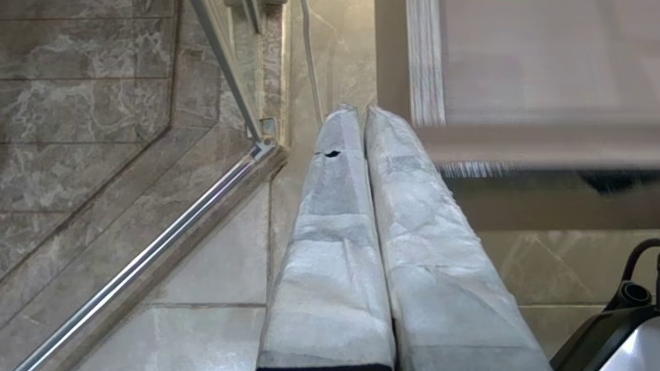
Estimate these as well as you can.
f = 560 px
The z-distance from the camera to the tiled floor @ (175, 360) is 57.5 cm.
The tiled floor @ (175, 360) lies at a distance from the point at (302, 159) of about 24.9 cm.
From where the picture was taken, the point at (588, 267) is about 62.4 cm away.
